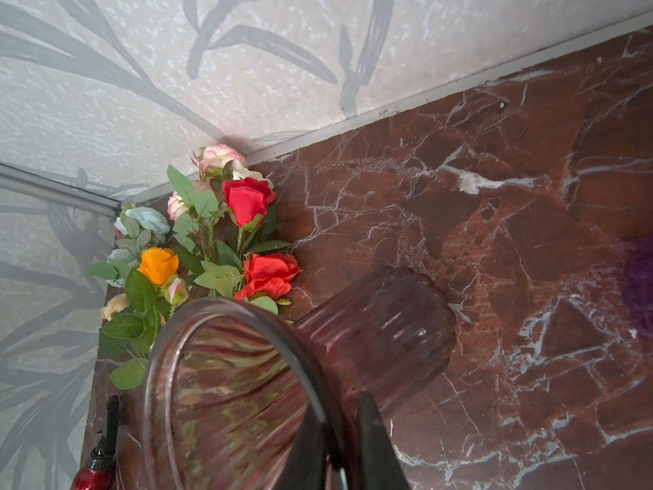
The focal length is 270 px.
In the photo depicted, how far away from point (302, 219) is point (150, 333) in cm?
26.7

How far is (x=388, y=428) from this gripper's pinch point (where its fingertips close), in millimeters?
220

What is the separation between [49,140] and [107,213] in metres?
0.22

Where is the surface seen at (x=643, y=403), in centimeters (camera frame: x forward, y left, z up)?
(18.9, -22.9, -10.7)

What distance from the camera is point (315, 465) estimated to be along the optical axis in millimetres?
62

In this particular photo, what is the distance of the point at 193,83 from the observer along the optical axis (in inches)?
13.51

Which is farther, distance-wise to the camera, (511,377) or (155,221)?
(155,221)

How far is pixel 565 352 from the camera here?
0.704ft

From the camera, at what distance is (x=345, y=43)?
0.951 feet

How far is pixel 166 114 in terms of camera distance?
39.2 centimetres

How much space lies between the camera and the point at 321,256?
0.34 m

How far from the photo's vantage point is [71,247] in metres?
0.60

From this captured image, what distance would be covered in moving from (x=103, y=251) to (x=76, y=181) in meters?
0.15

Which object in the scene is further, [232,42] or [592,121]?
[232,42]

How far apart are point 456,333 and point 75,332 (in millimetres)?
730

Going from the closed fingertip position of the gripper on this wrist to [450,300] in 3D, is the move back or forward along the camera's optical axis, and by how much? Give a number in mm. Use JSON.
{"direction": "forward", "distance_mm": 169}

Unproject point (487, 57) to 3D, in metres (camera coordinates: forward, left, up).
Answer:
(0.285, -0.171, 0.185)

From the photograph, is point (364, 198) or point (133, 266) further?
point (133, 266)

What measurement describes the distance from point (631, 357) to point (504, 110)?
0.23m

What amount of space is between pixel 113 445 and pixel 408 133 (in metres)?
0.61

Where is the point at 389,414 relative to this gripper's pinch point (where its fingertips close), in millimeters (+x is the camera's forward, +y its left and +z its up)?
(170, -59, -102)

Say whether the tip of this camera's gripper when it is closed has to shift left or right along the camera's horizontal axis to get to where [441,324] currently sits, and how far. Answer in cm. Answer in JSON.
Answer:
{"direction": "right", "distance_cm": 10.6}

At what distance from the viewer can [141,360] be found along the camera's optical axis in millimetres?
377

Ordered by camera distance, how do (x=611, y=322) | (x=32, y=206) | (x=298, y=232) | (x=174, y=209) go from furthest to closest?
(x=32, y=206) > (x=174, y=209) > (x=298, y=232) > (x=611, y=322)

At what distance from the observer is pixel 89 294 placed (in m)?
0.62

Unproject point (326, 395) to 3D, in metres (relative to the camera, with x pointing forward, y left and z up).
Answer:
(0.078, 0.000, -0.040)

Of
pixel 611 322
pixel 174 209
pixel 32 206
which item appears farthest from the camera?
pixel 32 206
